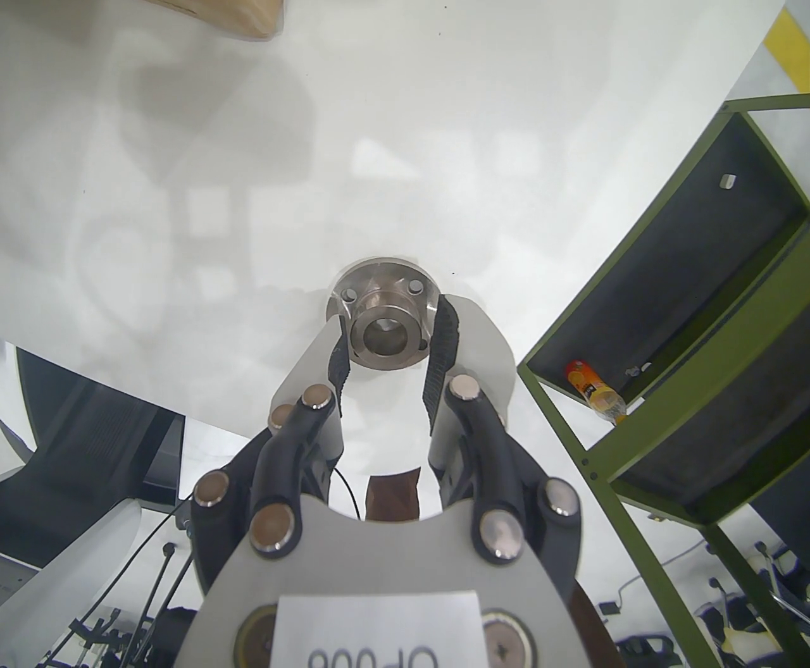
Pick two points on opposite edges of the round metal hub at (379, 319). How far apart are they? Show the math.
Real span ≈ 4.9 cm
Edges: (371, 369), (390, 257)
Apparent span = sqrt((390 - 371)^2 + (369 - 257)^2) = 114 px
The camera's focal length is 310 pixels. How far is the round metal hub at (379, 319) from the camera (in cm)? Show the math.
Distance = focal length * real span / apparent span = 310 * 4.9 / 114 = 13.3 cm
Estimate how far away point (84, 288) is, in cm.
14.3
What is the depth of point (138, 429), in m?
0.553
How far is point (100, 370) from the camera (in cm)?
16.5
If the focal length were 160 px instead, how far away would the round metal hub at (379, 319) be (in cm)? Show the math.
Distance = focal length * real span / apparent span = 160 * 4.9 / 114 = 6.9 cm
